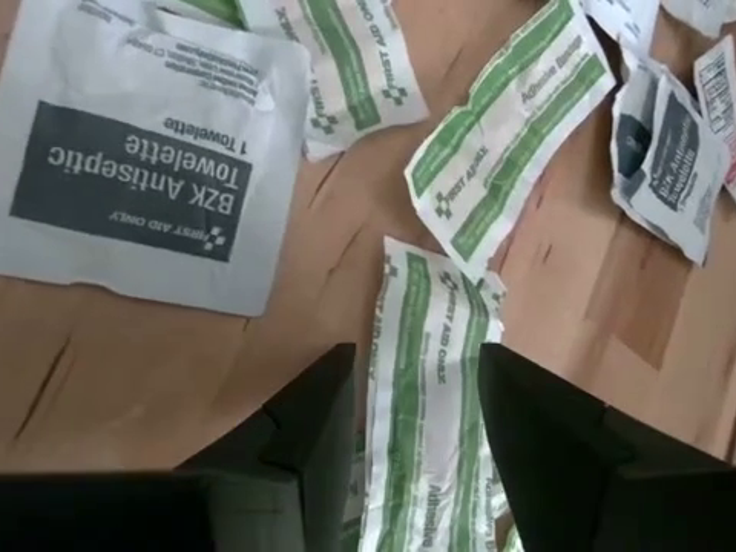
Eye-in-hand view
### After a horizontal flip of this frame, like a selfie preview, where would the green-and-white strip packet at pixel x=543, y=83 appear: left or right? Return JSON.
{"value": "left"}

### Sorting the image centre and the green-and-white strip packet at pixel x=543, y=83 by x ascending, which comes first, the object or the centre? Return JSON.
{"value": "the centre"}

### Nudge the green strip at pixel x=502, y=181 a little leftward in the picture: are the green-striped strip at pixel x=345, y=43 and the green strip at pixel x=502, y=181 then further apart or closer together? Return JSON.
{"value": "closer together"}

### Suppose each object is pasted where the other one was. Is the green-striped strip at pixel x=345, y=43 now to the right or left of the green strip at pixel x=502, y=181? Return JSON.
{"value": "right"}

